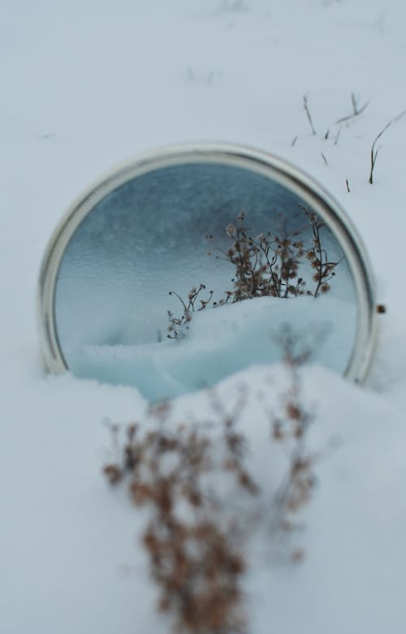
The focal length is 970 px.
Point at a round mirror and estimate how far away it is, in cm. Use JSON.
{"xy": [202, 273], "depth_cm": 57.9}
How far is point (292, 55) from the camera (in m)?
0.687
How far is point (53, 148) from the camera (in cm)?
63.6
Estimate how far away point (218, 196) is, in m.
0.539
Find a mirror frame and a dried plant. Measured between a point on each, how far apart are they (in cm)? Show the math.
Mirror frame: pixel (235, 160), depth ≈ 46.8 cm
Dried plant: pixel (206, 505), depth ≈ 41.9 cm
Difference across the image ≈ 15.7 cm
Depth difference = 46.8 − 41.9 = 4.9 cm
Total distance = √(difference across the image² + depth difference²) = √(15.7² + 4.9²) = 16.4 cm
